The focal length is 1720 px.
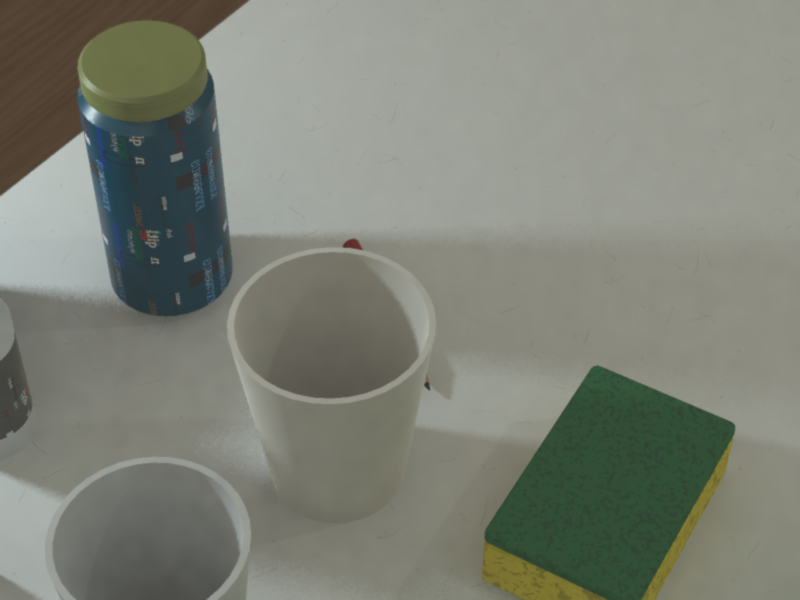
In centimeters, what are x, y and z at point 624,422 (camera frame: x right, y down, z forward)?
(10.4, 5.7, 79.8)

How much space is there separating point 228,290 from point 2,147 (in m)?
1.466

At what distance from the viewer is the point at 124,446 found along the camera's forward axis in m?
0.836

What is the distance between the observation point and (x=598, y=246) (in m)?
0.927

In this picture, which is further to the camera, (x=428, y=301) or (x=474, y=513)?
(x=474, y=513)

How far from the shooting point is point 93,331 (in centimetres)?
88.5

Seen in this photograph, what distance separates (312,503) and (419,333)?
0.315ft

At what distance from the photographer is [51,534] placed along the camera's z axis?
668 millimetres

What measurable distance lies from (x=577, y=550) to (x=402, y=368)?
4.68 inches

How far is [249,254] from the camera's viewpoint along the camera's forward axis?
92.2cm

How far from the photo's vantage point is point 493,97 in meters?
1.008

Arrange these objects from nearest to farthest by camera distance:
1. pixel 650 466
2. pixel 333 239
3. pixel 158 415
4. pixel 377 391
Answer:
pixel 377 391 → pixel 650 466 → pixel 158 415 → pixel 333 239

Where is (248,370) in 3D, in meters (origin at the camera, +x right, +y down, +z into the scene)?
(-0.064, 0.030, 0.730)

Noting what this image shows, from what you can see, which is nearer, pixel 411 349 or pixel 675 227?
pixel 411 349

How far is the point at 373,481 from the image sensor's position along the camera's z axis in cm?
78.2

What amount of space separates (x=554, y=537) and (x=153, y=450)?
206 mm

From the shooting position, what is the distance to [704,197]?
3.124ft
